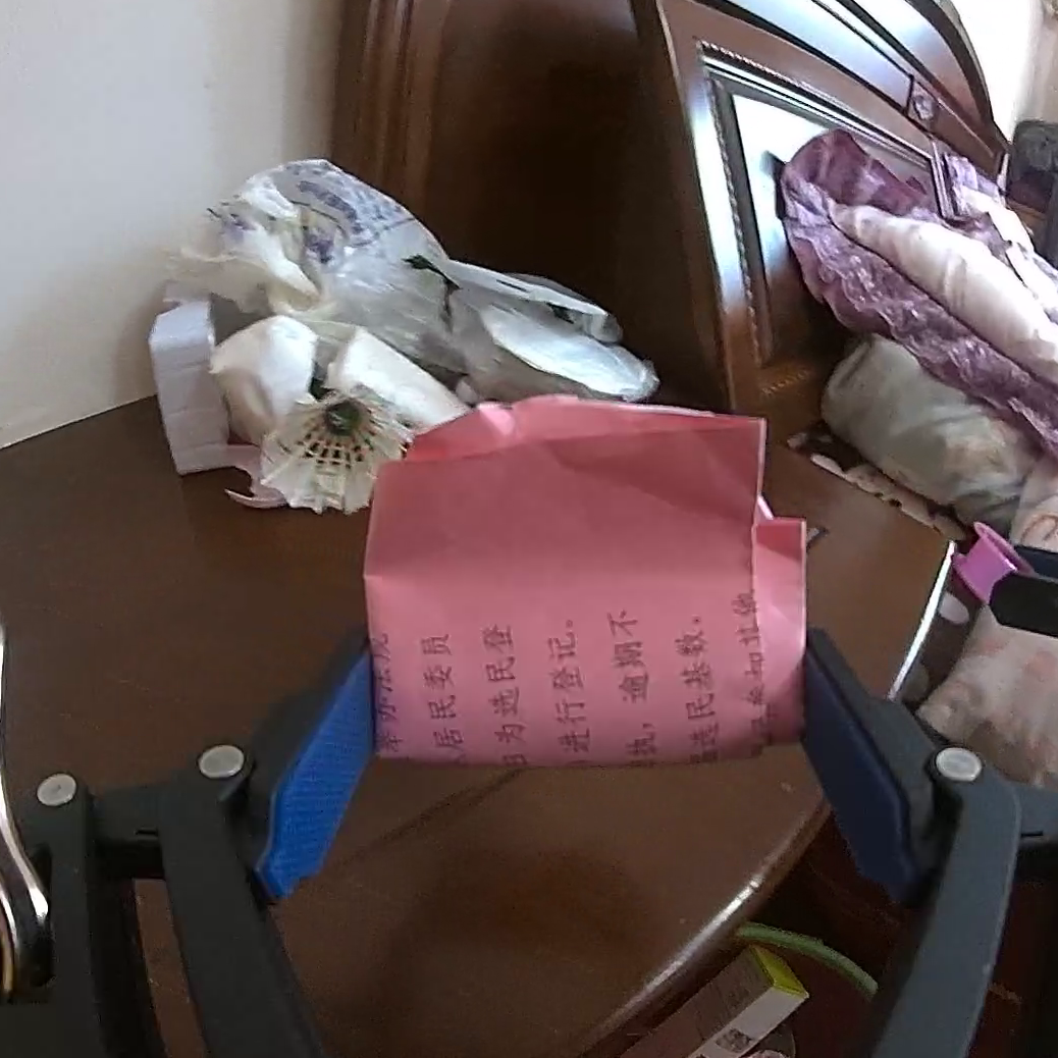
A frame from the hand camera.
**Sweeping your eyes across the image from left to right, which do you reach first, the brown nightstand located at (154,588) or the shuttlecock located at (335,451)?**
the brown nightstand

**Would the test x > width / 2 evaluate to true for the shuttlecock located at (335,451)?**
no

